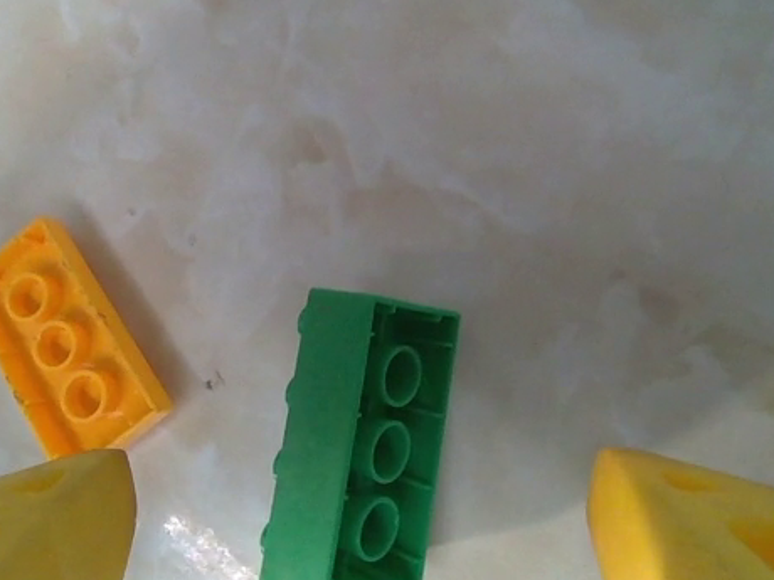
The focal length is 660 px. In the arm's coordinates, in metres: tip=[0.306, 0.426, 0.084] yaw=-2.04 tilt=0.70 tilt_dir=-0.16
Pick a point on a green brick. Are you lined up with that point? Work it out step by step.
Green brick: at (362, 453)
Going straight down, the gripper lands at: (423, 440)
Gap right in the image: about -0.010 m
Gap up in the image: about -0.001 m
Image right, in the arm's axes = (cos(yaw), sin(yaw)) = (cos(-2.04), sin(-2.04)) = (-0.452, -0.892)
Image up, in the arm's axes = (-sin(yaw), cos(yaw)) = (0.892, -0.452)
Move = gap right * image right + gap up * image up = -0.010 * (-0.452, -0.892) + (-0.001) * (0.892, -0.452) = (0.004, 0.009) m
Goal = tip + move = (0.306, 0.426) + (0.004, 0.009) = (0.310, 0.435) m
Distance to move = sqrt(0.004^2 + 0.009^2) = 0.010 m
Lined up (within 0.02 m)? 0.010 < 0.02, so yes
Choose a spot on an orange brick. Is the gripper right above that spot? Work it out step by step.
Orange brick: at (64, 338)
Going straight down, the gripper lands at: (423, 440)
Gap right in the image: about -0.096 m
Gap up in the image: about 0.024 m
Image right, in the arm's axes = (cos(yaw), sin(yaw)) = (cos(-2.04), sin(-2.04)) = (-0.452, -0.892)
Image up, in the arm's axes = (-sin(yaw), cos(yaw)) = (0.892, -0.452)
Move = gap right * image right + gap up * image up = -0.096 * (-0.452, -0.892) + 0.024 * (0.892, -0.452) = (0.065, 0.075) m
Goal = tip + move = (0.306, 0.426) + (0.065, 0.075) = (0.371, 0.501) m
Distance to move = sqrt(0.065^2 + 0.075^2) = 0.099 m
Lined up (within 0.02 m)? 0.099 >= 0.02, so no
